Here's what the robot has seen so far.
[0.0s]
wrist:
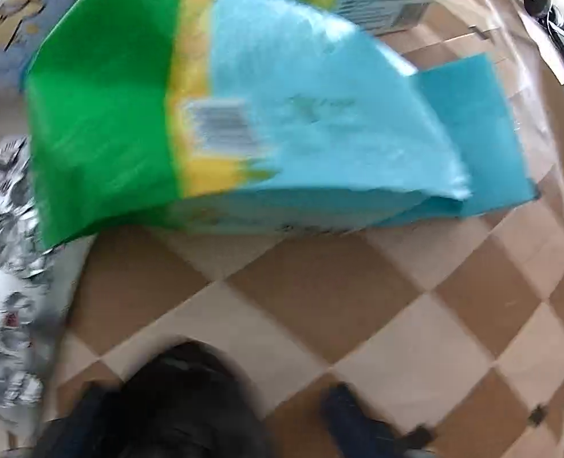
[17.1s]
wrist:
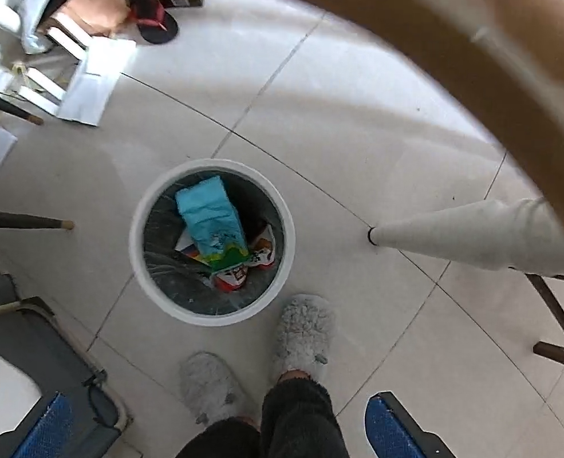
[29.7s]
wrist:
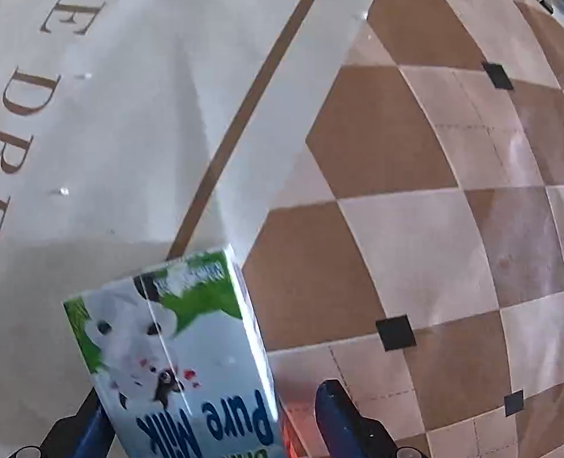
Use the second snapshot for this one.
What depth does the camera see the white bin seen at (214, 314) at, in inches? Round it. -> The depth is 21 inches.
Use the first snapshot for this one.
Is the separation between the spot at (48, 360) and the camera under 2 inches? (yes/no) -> No.
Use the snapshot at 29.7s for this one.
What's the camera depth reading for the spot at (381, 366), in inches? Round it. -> About 5 inches.
